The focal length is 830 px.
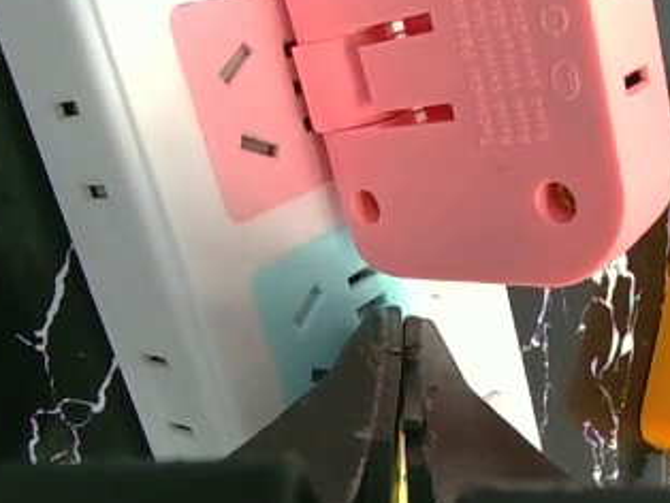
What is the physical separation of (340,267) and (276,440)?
0.062 m

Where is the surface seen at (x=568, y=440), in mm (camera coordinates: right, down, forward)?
(75, 60, 261)

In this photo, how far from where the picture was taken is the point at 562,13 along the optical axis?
0.343ft

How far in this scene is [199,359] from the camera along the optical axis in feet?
0.431

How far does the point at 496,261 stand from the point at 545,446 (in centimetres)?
14.3

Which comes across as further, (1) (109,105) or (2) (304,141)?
(2) (304,141)

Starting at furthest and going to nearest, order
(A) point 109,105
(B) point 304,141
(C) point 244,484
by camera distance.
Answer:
(B) point 304,141 > (A) point 109,105 > (C) point 244,484

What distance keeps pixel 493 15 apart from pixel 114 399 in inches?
3.66

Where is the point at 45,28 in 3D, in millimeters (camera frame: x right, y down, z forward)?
(-41, -32, 123)

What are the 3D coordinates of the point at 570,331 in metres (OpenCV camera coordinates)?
(0.075, 0.025, 0.259)

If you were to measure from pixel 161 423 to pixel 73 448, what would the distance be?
1.6 centimetres

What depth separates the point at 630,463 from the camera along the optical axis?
291 mm

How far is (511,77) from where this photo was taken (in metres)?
0.114

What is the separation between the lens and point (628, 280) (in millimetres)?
287

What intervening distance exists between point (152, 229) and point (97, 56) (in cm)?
2.6

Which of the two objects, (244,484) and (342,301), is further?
(342,301)

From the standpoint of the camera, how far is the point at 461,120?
0.122 m

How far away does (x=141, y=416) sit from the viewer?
0.149 meters

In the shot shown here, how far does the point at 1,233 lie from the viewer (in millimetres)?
137

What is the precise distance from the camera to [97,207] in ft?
0.432

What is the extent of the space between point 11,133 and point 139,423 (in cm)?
5.5

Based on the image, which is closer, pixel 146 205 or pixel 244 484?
pixel 244 484

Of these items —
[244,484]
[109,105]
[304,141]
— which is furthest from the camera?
[304,141]
